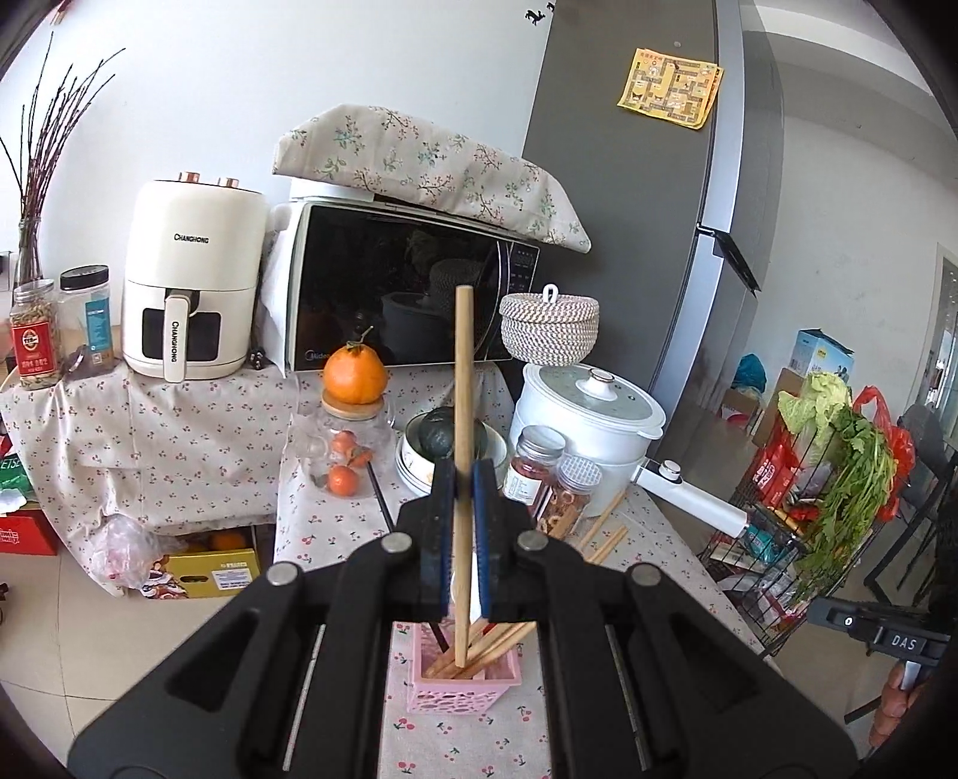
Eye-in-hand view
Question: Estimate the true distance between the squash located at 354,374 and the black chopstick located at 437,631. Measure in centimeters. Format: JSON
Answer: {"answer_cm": 29.3}

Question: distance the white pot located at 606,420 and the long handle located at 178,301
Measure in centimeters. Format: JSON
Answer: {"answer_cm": 56.5}

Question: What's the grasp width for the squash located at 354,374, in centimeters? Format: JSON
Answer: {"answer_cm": 7.6}

